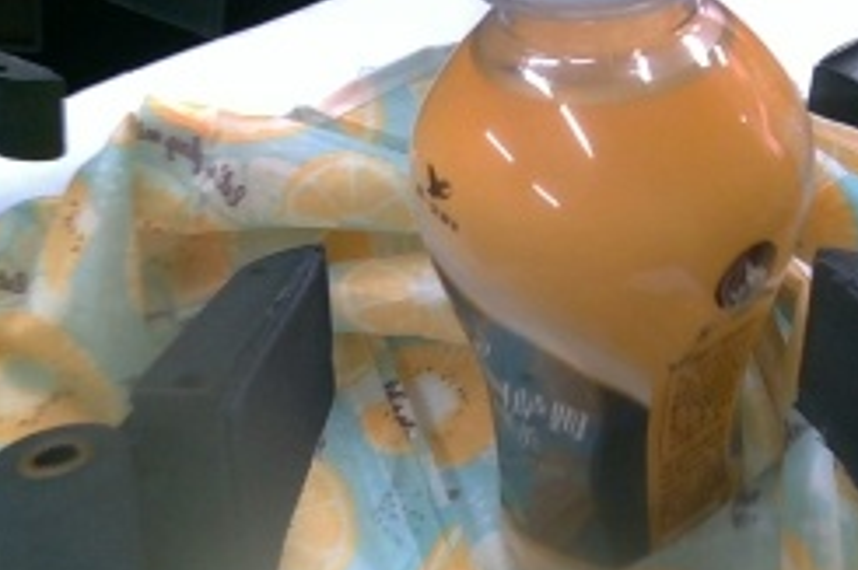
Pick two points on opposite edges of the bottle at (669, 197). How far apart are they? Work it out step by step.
True size ≈ 5.2 cm
Edge pixels: (418, 197), (807, 197)
Size in pixels = 807 - 418 = 389 px
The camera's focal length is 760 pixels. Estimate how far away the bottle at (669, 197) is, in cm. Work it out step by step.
Distance = focal length * true size / size in pixels = 760 * 5.2 / 389 = 10.2 cm
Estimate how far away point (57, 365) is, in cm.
18.6
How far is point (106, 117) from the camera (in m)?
0.384
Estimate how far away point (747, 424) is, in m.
0.142
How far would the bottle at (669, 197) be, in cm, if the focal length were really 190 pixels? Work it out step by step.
Distance = focal length * true size / size in pixels = 190 * 5.2 / 389 = 2.5 cm
